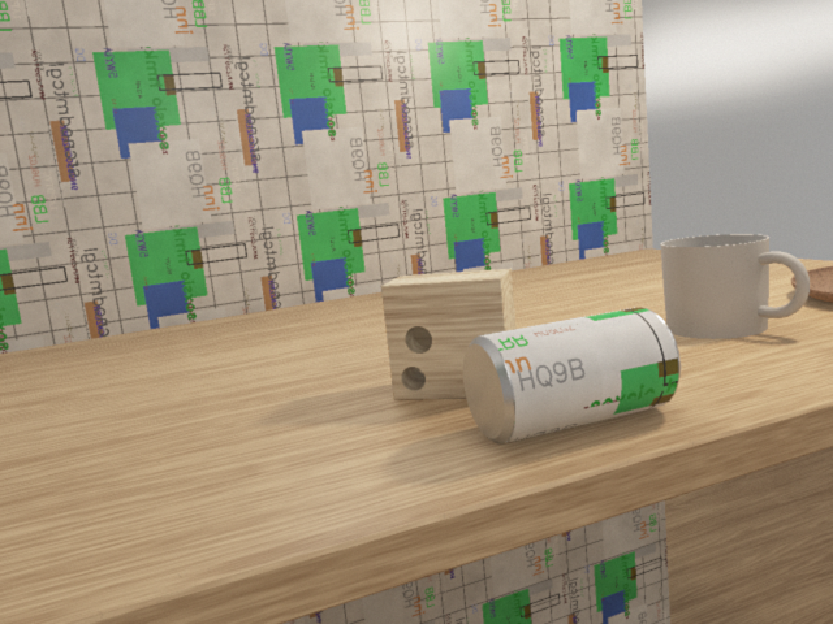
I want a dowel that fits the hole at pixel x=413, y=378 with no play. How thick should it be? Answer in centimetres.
1.9 cm

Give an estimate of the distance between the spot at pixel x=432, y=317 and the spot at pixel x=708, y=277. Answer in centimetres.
25.7 cm

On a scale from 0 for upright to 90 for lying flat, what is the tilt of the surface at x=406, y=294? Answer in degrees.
0 degrees

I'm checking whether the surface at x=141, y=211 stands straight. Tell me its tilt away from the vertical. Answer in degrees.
0 degrees

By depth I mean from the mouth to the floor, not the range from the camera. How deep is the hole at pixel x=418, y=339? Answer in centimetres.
2.0 cm

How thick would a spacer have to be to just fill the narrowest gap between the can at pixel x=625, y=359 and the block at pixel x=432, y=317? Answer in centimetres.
3.8 cm

